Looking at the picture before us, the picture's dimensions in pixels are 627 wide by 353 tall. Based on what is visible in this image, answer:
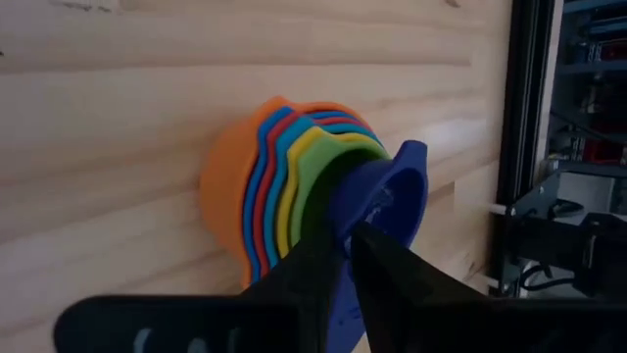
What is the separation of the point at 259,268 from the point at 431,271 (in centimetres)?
6.7

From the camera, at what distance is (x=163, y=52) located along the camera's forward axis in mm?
136

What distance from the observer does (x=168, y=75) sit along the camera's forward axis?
5.44 inches

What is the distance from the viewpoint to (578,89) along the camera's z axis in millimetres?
2682

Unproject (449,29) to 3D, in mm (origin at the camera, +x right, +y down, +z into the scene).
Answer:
(118, -132, 279)

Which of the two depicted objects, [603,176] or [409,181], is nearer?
[409,181]

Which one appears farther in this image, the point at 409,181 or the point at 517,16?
the point at 517,16

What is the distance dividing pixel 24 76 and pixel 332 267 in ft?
0.404

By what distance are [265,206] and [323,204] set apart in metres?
0.020

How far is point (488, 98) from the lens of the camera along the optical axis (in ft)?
1.157

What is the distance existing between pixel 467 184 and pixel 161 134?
0.323 metres

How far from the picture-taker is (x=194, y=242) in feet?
0.522

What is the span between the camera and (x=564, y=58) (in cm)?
267.2

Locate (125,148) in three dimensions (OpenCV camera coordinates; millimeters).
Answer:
(-80, -13, 132)

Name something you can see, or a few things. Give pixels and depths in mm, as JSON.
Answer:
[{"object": "dark blue cup", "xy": [390, 194], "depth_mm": 133}]

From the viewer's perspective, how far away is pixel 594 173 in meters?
2.538

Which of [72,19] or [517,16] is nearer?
[72,19]

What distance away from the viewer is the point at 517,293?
1.480 ft
